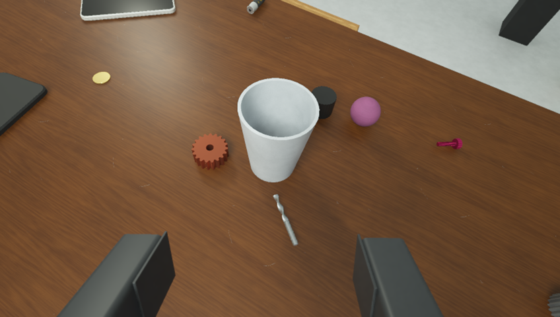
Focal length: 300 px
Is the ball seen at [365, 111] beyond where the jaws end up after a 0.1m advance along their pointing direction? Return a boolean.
True

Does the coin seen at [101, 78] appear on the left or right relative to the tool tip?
left

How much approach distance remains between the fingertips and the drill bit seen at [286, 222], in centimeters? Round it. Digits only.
19

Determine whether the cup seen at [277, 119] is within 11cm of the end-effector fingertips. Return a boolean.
False

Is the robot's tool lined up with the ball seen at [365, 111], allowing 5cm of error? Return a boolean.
False

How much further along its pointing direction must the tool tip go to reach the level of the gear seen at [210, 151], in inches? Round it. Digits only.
10

